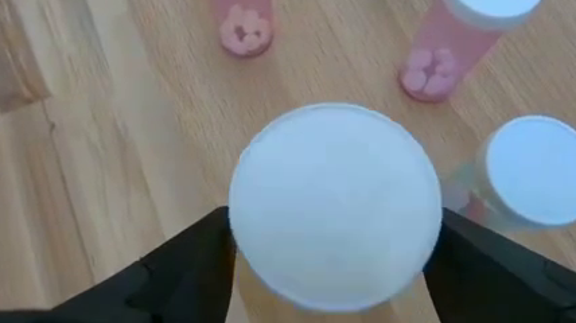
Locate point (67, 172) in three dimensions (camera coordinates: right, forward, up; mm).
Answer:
(-158, 311, -8)

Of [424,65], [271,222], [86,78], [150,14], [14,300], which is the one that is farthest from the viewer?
[86,78]

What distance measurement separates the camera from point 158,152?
1.030 ft

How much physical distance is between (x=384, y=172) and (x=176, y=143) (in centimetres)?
25.2

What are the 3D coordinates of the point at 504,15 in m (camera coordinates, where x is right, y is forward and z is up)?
(0.054, 0.107, 0.037)

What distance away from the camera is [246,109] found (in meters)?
0.165

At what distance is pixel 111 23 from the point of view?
0.342 meters

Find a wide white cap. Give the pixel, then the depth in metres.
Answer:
[335, 205], 0.084 metres

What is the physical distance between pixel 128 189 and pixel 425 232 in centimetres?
26.4

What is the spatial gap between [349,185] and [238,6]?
3.25 inches

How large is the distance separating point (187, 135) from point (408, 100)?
8.5 cm

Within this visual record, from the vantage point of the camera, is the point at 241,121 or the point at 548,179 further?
the point at 241,121

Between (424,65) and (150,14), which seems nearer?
(424,65)

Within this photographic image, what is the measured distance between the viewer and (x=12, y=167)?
0.312m

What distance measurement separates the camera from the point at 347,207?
0.084 metres

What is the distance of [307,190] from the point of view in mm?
85

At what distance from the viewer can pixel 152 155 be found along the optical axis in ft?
1.028

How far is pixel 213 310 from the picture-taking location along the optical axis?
0.283 feet
